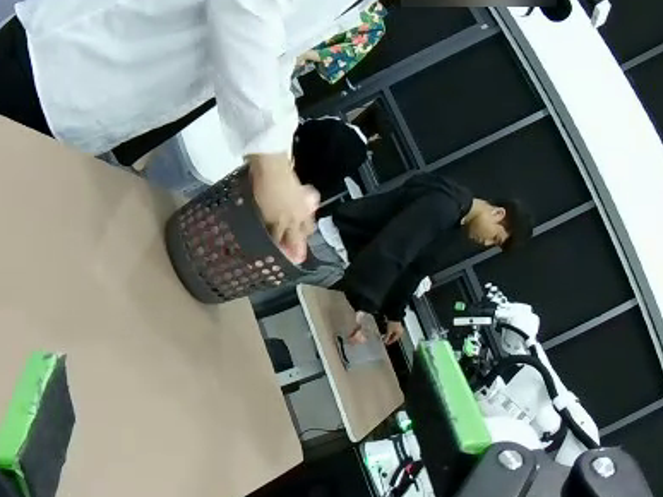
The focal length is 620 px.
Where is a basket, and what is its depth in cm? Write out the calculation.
Location: (230, 251)
Opposite edges: (197, 195), (253, 295)
Size in pixels = sqrt((253 - 197)**2 + (295 - 195)**2) = 115 px
True size ~ 20.5 cm
Distance from the camera = focal length * true size / size in pixels = 620 * 20.5 / 115 = 110.5 cm
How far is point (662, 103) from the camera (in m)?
3.366
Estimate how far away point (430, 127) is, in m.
3.964
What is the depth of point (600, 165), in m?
3.469
